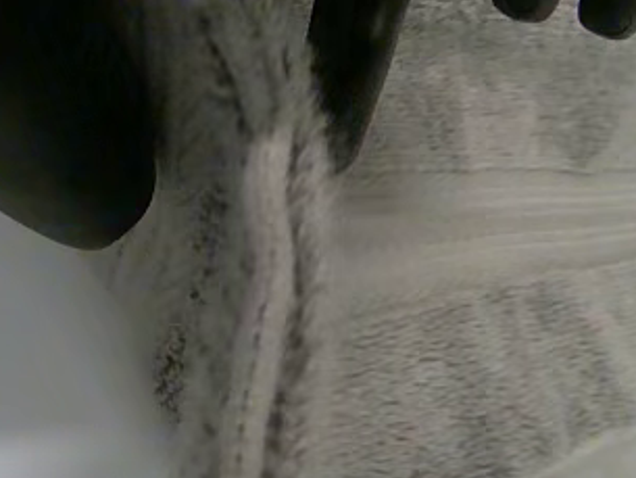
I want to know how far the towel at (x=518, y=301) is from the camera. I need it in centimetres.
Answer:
24.2 cm
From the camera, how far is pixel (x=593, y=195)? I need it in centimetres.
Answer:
29.2 cm
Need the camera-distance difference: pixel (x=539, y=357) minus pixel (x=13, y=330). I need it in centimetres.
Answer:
9.8 cm
